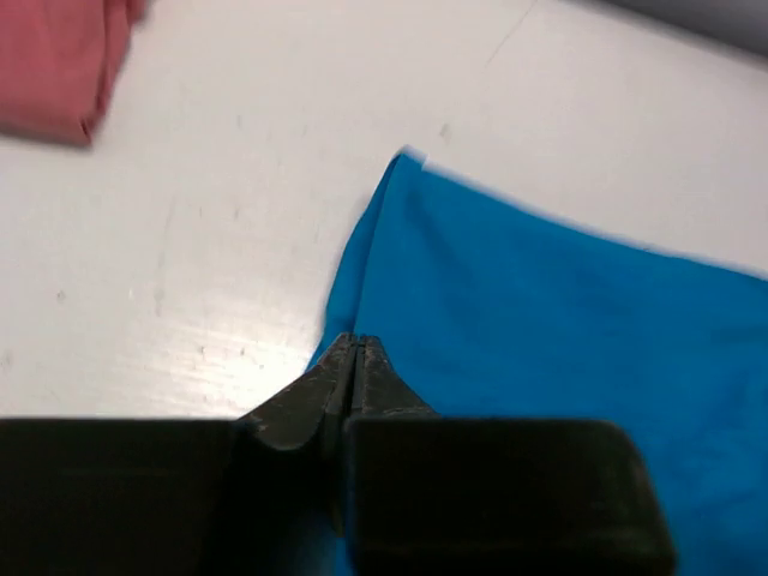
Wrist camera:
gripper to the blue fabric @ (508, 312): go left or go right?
right
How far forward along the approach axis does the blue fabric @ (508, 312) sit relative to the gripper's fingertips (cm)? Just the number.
5.8
